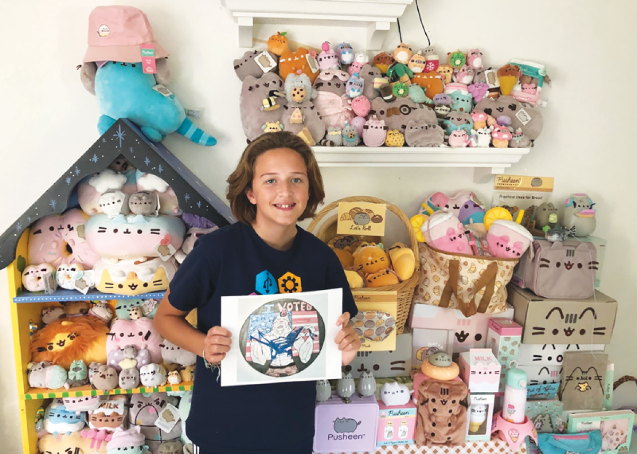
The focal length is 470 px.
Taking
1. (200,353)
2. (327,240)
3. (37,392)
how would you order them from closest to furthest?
1. (200,353)
2. (37,392)
3. (327,240)

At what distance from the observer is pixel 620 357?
6.82 ft

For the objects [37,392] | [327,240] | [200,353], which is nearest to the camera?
[200,353]

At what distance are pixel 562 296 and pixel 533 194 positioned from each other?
17.0 inches

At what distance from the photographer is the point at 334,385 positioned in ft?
5.06

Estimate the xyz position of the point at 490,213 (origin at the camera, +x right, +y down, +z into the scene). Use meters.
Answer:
(0.62, -0.05, 1.72)

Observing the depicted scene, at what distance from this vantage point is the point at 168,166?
130cm

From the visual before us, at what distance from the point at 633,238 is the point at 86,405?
7.09 feet

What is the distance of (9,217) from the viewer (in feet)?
5.31

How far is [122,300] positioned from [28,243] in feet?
1.07

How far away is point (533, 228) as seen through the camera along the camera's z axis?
1.80m

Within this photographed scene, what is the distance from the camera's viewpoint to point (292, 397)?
113cm

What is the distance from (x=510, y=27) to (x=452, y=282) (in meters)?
0.98

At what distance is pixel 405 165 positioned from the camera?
1.65 meters

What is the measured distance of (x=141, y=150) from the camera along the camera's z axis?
130 centimetres

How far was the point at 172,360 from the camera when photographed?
4.78 feet

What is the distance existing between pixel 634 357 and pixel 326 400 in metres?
1.50

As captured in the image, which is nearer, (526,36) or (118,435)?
(118,435)

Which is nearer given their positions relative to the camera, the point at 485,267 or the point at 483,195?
the point at 485,267

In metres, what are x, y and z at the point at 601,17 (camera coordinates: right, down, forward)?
(1.07, -0.79, 1.79)

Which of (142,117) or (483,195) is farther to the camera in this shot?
(483,195)

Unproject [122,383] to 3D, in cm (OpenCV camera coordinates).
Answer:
(-58, 46, 141)

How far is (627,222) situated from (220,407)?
180cm
